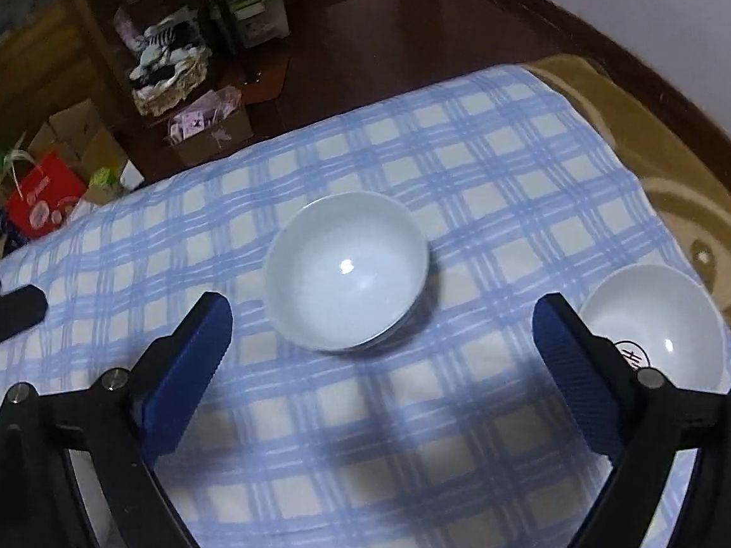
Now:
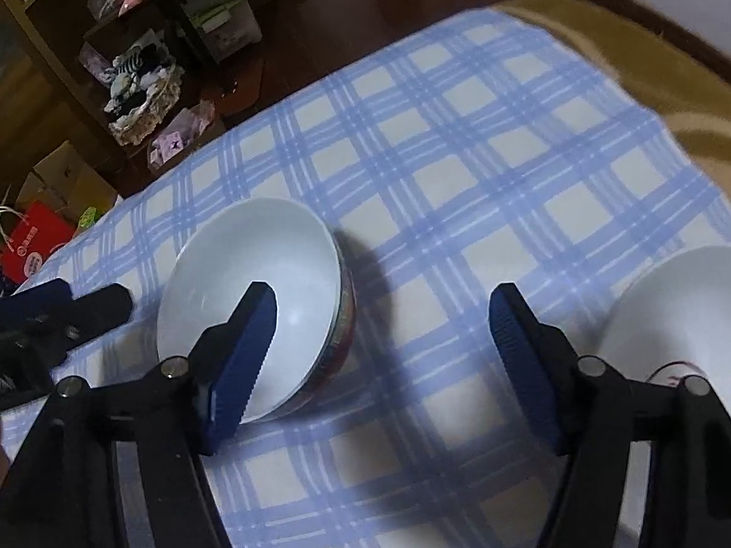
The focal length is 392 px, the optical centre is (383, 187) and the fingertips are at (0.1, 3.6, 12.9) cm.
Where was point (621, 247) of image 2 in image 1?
[598, 262]
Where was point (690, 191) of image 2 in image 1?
[651, 234]
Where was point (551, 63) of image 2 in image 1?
[568, 125]
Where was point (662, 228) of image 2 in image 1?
[627, 255]
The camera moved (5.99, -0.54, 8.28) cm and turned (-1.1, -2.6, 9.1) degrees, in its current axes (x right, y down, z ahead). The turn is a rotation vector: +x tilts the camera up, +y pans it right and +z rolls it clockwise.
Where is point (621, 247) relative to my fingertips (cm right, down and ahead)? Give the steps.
Same point in image 1: (598, 262)
Lens distortion: large, but it mostly cancels out here
With the camera's turn undone = (598, 262) rotated by (1.1, 2.6, -9.1) degrees = (630, 219)
Disparity in y = 219 - 247 = -28 px
Pixels from centre = 219 - 187 = 32 px
Depth = (focal length × move down - pixels from centre × move ahead) / disparity = (392 × (-0.54) - 32 × 8.28) / (-28) = (-211.68 - 264.96) / (-28) = -476.64 / (-28) = 17.0 cm
Right of the camera ≈ 12.1 cm
Down from the camera ≈ 3.0 cm
From the fingertips = (right, down, depth) - fingertips = (12.1, 3.0, 17.0) - (0.1, 3.6, 12.9) = (12.0, -0.6, 4.1) cm
Between the fingers? no
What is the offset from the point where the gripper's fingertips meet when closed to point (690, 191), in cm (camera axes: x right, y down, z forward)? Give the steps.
Same point in image 1: (651, 234)
Lens distortion: too large to triangulate
Depth ≈ 17.2 cm
Right of the camera ≈ 17.5 cm
Down from the camera ≈ 0.2 cm
From the fingertips = (right, down, depth) - fingertips = (17.5, 0.2, 17.2) - (0.1, 3.6, 12.9) = (17.4, -3.4, 4.3) cm
Between the fingers? no
